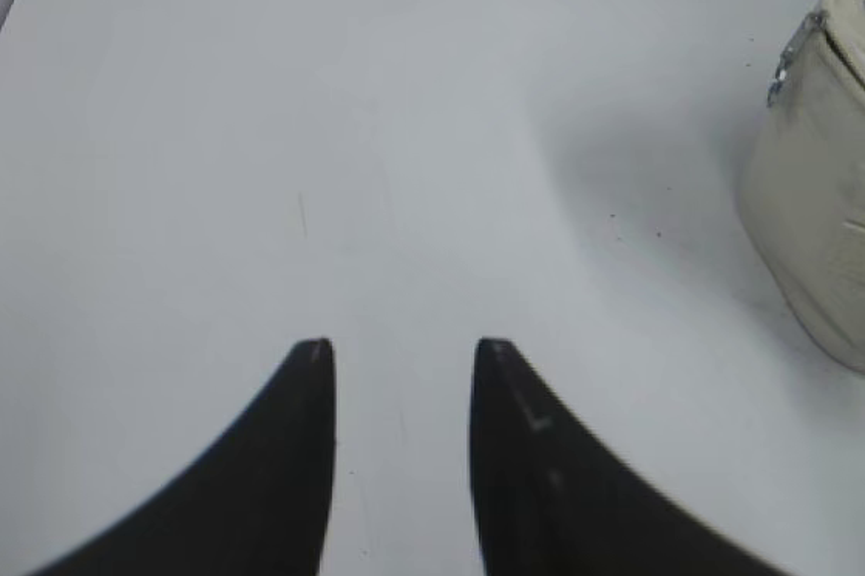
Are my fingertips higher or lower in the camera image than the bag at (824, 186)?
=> Lower.
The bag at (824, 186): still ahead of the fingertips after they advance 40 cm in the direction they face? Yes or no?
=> no
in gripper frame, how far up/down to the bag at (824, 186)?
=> Down: 5.0 cm.
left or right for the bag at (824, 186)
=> Right for the bag at (824, 186).
